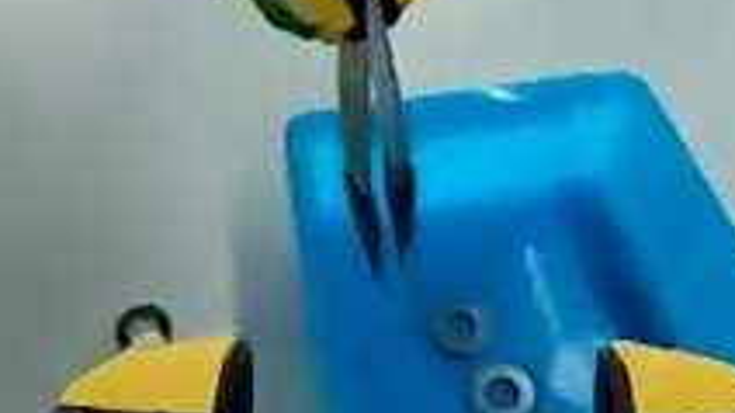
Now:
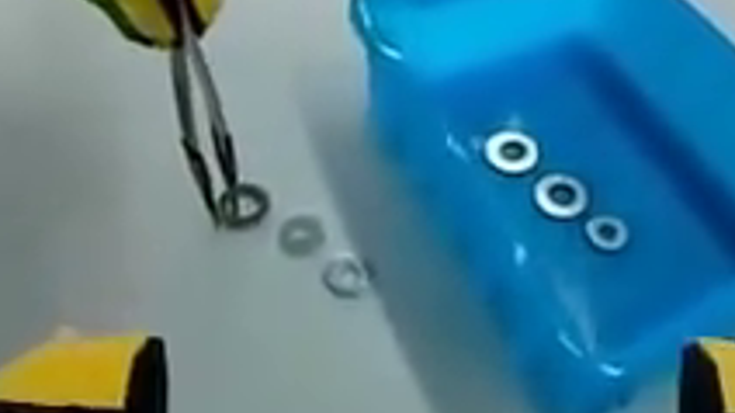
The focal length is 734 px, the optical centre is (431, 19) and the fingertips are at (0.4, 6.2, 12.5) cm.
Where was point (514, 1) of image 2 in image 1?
[505, 143]
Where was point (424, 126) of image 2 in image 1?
[347, 299]
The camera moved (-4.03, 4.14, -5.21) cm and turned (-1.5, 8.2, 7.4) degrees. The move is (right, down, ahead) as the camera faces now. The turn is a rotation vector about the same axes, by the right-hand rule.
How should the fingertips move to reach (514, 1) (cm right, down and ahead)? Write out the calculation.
Match in image 1: (505, 143)
Lens distortion: small
Corrected for the turn = (505, 143) rotated by (1.5, -8.2, -7.4) degrees = (414, 119)
Parallax in y = 119 - 1 = 118 px
Pixels from centre = 119 - 19 = 100 px
Depth = (focal length * move down - pixels from centre * move ahead) / parallax = (734 * 4.14 - 100 * (-5.21)) / 118 = (3038.76 - (-521)) / 118 = 3559.76 / 118 = 30.2 cm
Right of the camera = (x - centre x) * depth / focal length = (514 - 431) * 30.2 / 734 = 3.4 cm
Down from the camera = (y - centre y) * depth / focal length = (1 - 19) * 30.2 / 734 = -0.7 cm
Offset = (right, down, depth) - fingertips = (3.4, -0.7, 30.2) - (0.4, 6.2, 12.5) = (3.0, -6.9, 17.7) cm
Is that point where the fingertips would close? no
